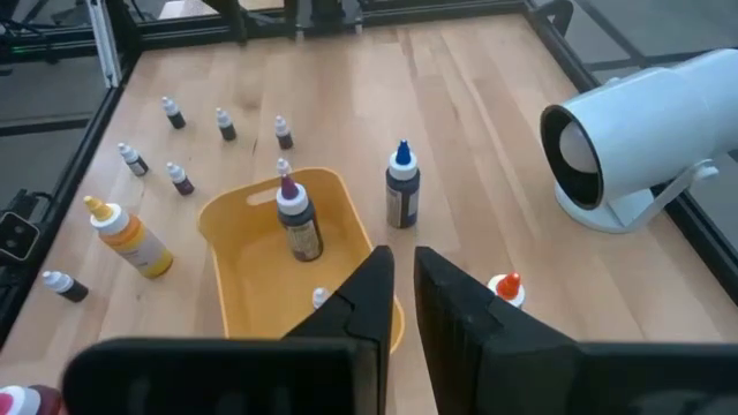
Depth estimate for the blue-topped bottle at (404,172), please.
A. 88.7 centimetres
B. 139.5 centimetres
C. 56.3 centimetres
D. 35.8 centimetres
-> D
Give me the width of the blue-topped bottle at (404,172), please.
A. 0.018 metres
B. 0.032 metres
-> B
